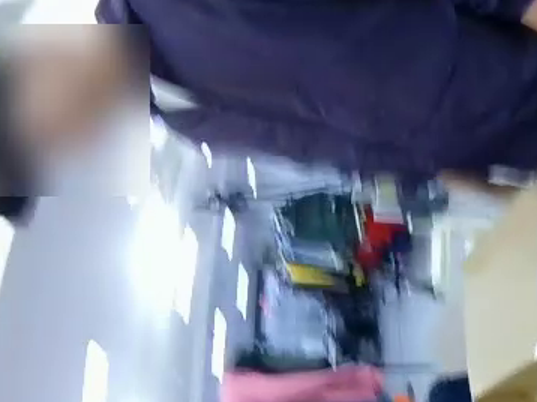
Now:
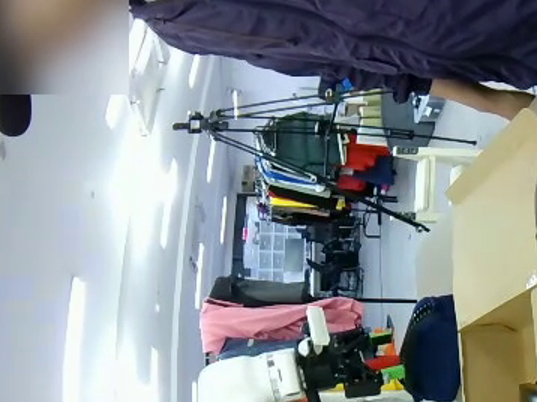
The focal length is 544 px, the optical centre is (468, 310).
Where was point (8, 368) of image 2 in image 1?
out of view
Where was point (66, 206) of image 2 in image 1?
[88, 275]
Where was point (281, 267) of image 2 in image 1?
[301, 339]
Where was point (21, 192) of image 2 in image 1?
[43, 260]
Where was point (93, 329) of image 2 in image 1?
[115, 397]
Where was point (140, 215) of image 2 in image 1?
[160, 286]
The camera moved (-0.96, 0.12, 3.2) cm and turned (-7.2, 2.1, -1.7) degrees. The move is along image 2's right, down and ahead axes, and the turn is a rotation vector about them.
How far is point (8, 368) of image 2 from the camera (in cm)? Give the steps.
Same point in image 1: out of view, so can't triangulate
Depth by eye ≈ 208.5 cm
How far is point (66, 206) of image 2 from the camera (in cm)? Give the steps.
Same point in image 1: (88, 275)
Lens distortion: too large to triangulate
Depth by eye ≈ 281.3 cm
